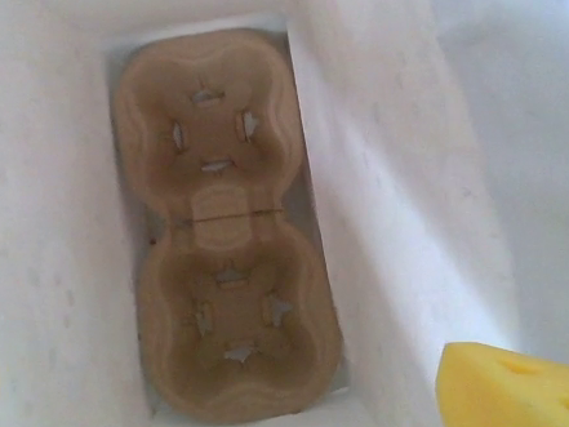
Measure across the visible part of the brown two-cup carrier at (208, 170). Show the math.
Real size ≈ 21.1 cm
Opposite edges: (184, 36), (254, 420)
Apparent size = √((254 - 184)² + (420 - 36)²) = 390 px
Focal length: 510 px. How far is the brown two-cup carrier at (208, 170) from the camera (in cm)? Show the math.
Distance = focal length × real size / apparent size = 510 × 21.1 / 390 = 27.6 cm
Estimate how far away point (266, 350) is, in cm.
29.5
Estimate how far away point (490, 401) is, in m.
0.08
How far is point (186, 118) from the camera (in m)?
0.32
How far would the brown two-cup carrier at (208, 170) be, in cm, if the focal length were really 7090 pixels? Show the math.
Distance = focal length × real size / apparent size = 7090 × 21.1 / 390 = 383.6 cm
